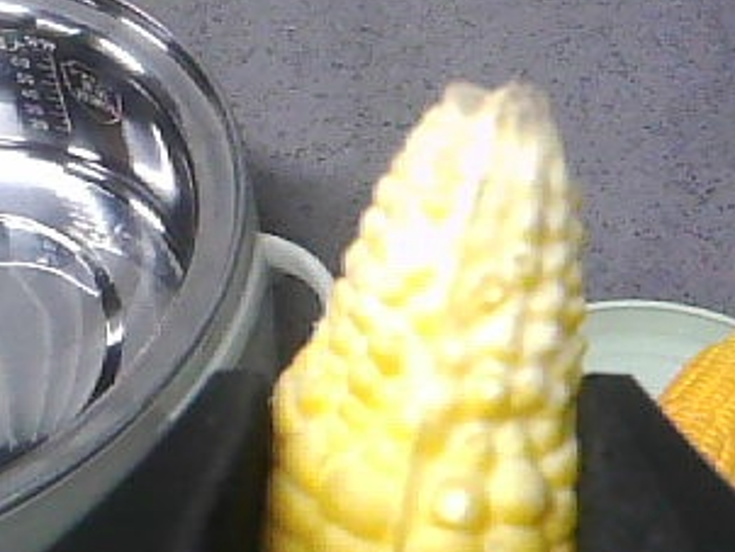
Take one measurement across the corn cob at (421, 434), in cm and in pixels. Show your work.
Real size ≈ 2.5 cm
Edge pixels: (276, 434), (573, 434)
Apparent size = 573 − 276 = 297 px
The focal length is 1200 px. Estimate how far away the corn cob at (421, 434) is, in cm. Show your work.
Distance = focal length × real size ÷ apparent size = 1200 × 2.5 ÷ 297 = 10.1 cm
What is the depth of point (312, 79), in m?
0.621
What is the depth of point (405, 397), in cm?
10.3
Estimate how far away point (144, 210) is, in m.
0.473
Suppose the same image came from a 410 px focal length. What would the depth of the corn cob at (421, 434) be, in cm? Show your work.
Distance = focal length × real size ÷ apparent size = 410 × 2.5 ÷ 297 = 3.5 cm
